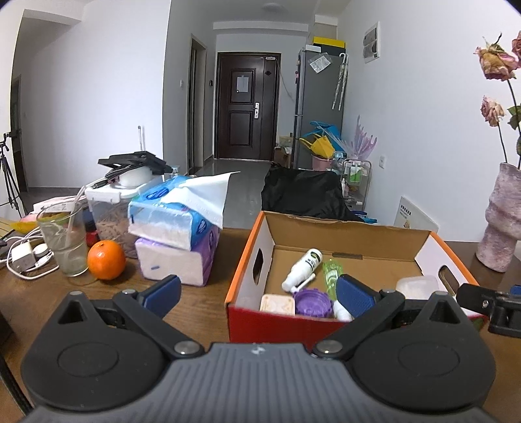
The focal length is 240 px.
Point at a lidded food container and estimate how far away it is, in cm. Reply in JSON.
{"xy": [110, 208], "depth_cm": 33.1}
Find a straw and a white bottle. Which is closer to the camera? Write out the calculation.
Straw: pixel (70, 224), depth: about 29.0 cm
White bottle: pixel (302, 268), depth: about 33.9 cm
Compare the depths: 29.0 < 33.9
Answer: straw
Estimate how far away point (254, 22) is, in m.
3.265
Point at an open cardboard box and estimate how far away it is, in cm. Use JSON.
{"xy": [354, 235], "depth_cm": 40.1}
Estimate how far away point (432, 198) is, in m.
0.998
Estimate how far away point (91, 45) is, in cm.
180.3
